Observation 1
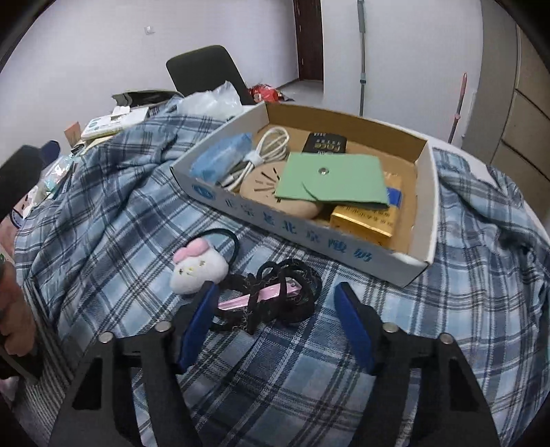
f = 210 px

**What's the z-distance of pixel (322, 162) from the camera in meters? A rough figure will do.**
approx. 0.19 m

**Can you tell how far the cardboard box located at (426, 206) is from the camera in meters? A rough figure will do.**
approx. 0.15 m

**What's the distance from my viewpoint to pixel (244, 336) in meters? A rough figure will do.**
approx. 0.12 m

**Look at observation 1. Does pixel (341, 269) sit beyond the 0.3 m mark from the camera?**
no

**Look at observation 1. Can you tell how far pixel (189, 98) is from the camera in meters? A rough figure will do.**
approx. 0.31 m

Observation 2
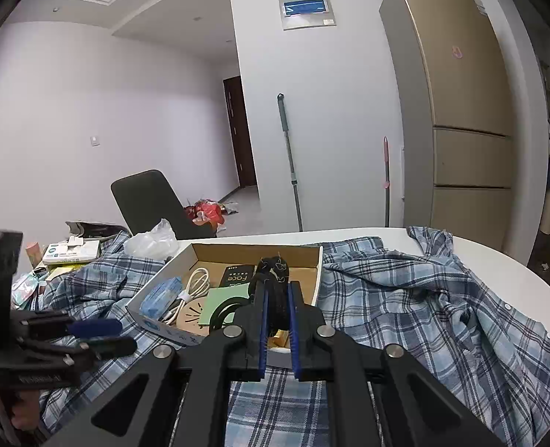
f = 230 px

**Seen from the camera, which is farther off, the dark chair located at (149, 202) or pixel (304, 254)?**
the dark chair located at (149, 202)

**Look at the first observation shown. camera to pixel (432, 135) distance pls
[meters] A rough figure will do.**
approx. 0.91 m

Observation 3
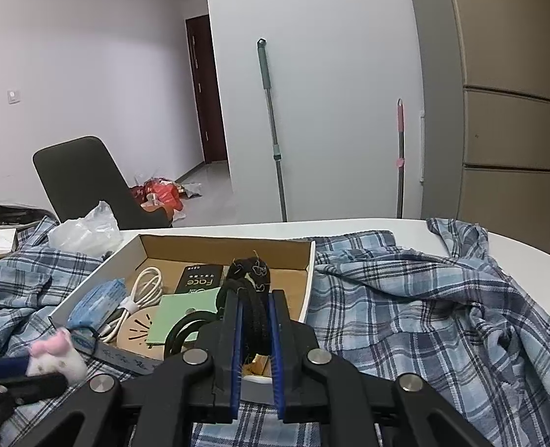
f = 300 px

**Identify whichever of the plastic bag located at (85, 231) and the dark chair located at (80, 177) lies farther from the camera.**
the dark chair

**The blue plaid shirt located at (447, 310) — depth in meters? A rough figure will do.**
approx. 0.26 m

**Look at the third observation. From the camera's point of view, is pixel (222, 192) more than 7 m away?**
no

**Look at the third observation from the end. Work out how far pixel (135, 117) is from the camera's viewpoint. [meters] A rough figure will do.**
approx. 0.35 m

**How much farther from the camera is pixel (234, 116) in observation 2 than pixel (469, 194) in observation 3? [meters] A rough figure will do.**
2.96 m

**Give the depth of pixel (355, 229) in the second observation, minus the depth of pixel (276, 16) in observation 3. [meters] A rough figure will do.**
-0.63 m

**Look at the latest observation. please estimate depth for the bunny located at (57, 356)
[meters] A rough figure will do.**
approx. 0.14 m

